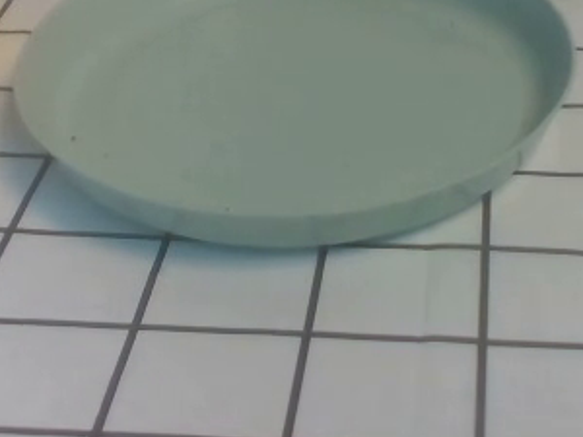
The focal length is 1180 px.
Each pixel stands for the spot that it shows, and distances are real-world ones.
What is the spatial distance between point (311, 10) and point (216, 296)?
0.538ft

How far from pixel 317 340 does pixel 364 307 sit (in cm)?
1.9

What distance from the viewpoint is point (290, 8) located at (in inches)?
18.64

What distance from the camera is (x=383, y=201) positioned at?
350 millimetres

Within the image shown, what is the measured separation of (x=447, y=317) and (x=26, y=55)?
185 mm

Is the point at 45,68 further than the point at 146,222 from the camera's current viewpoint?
Yes

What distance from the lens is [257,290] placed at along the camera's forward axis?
0.349 meters

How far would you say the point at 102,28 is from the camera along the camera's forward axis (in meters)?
0.456

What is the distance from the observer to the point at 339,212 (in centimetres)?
34.5

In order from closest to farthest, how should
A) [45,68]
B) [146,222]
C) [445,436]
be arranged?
[445,436], [146,222], [45,68]

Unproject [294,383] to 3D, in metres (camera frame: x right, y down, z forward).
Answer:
(0.001, 0.045, 0.318)

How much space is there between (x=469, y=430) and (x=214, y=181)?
0.130 m

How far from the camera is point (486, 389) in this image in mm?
311

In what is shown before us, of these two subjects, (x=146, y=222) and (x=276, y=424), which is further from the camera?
(x=146, y=222)

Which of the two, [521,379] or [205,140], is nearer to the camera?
[521,379]

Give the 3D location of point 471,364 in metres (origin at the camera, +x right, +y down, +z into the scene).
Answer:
(0.049, 0.040, 0.319)

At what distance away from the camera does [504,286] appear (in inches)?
13.52

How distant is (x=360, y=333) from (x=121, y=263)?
80 millimetres

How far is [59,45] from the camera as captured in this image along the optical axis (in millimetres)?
440

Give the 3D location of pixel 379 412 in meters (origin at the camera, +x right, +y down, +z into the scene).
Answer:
(0.023, 0.051, 0.308)

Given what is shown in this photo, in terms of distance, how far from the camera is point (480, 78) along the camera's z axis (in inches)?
16.74

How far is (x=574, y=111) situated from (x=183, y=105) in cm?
13.8

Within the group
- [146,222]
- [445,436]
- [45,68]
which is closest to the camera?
[445,436]
